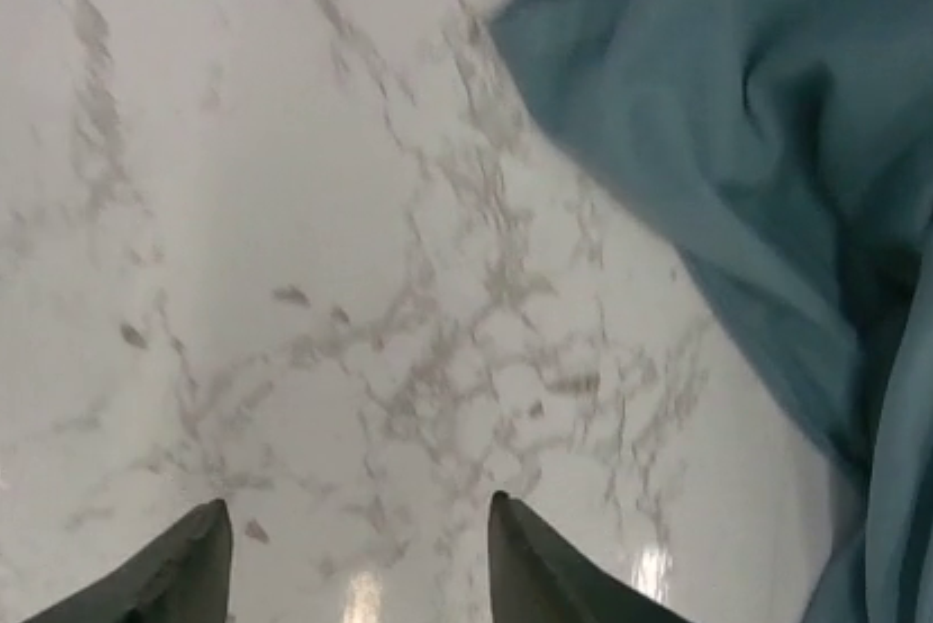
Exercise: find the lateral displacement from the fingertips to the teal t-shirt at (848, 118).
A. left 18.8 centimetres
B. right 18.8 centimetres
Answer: B
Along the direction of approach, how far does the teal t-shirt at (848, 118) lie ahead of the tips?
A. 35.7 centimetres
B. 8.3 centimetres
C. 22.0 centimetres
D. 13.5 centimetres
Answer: C
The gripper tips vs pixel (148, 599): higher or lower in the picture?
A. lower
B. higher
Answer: B
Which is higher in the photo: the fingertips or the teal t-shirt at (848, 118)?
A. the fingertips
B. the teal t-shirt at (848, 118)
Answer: B
